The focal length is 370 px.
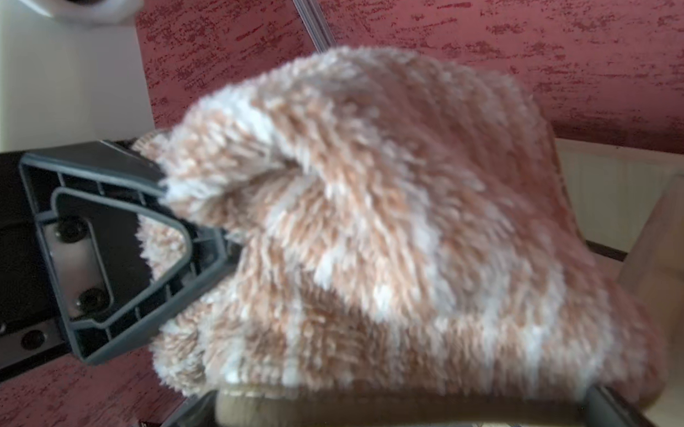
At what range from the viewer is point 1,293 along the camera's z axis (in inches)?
5.49

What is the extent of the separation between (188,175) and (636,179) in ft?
0.842

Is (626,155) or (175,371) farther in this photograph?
(626,155)

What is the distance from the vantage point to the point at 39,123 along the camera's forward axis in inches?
5.81

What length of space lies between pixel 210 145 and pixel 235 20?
754 millimetres

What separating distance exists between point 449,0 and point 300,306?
1.873 ft

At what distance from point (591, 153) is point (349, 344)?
23.4 centimetres

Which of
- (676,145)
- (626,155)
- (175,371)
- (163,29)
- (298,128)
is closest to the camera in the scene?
(298,128)

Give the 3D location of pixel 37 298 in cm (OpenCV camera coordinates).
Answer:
(-10.0, 2.6, 14.6)

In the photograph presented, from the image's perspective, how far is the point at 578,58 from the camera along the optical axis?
430 mm

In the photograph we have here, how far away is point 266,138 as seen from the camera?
2.97 inches

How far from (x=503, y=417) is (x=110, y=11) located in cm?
17.5

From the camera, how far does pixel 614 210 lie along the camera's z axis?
0.242 meters

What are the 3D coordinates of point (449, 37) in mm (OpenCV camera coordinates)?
(176, -267, 571)

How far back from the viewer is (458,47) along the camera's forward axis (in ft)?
1.877

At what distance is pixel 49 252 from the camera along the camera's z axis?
0.137 m

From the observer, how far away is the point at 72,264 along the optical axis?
13.8 cm

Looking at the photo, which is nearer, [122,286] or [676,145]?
[122,286]

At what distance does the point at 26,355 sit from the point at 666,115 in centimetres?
57.8

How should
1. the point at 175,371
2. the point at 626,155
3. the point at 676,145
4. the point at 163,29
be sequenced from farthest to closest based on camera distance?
1. the point at 163,29
2. the point at 676,145
3. the point at 626,155
4. the point at 175,371

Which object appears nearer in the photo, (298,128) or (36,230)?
(298,128)

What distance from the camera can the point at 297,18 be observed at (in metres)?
0.800

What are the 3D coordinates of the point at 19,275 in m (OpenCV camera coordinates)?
(-0.103, 0.019, 0.142)
